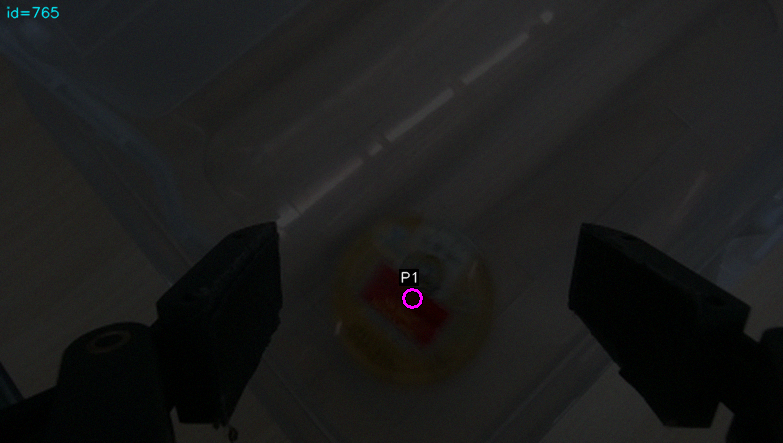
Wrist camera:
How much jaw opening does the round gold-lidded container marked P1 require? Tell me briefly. roughly 2.8 in
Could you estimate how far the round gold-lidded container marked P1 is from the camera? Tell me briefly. It's 7.0 in away.
